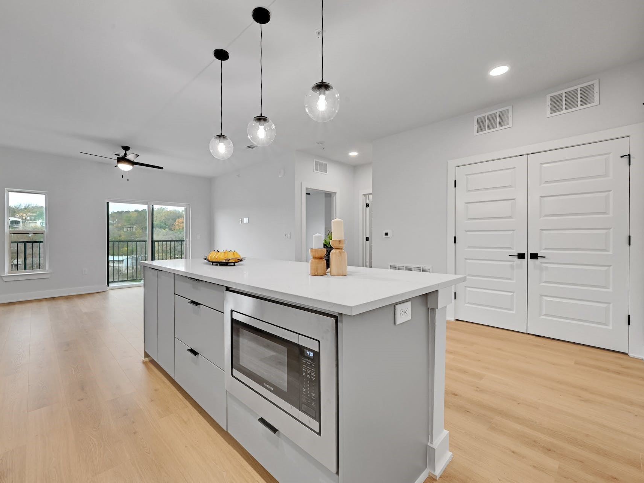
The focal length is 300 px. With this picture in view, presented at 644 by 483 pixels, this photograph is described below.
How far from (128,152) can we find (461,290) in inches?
223

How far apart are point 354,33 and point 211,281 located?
2059 millimetres

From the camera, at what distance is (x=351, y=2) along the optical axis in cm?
195

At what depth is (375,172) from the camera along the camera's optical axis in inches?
180

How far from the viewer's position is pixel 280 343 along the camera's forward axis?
46.4 inches

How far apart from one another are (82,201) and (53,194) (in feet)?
1.44

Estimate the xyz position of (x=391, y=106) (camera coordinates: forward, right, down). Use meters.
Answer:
(3.49, 0.79, -1.54)

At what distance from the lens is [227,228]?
6833mm

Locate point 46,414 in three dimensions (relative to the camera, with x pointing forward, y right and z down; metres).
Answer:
(1.75, -1.70, 1.07)

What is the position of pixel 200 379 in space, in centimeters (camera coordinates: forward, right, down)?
(178, -74, 84)

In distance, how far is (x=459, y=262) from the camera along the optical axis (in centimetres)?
376

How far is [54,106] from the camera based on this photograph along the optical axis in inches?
129

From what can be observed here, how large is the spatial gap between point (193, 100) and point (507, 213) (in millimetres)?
3706

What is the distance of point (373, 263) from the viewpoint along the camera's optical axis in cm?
457

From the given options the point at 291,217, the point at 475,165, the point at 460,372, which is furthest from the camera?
the point at 291,217

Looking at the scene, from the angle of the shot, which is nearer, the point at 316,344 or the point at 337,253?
the point at 316,344

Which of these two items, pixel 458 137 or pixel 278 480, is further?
pixel 458 137

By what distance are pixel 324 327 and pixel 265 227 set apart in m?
4.98

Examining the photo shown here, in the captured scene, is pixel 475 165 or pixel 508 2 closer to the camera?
pixel 508 2

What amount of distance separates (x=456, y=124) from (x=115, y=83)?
3793 millimetres

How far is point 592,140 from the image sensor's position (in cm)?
292

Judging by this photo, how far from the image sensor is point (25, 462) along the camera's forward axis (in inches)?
54.3

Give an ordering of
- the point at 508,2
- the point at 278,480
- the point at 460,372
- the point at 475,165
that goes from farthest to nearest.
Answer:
1. the point at 475,165
2. the point at 460,372
3. the point at 508,2
4. the point at 278,480
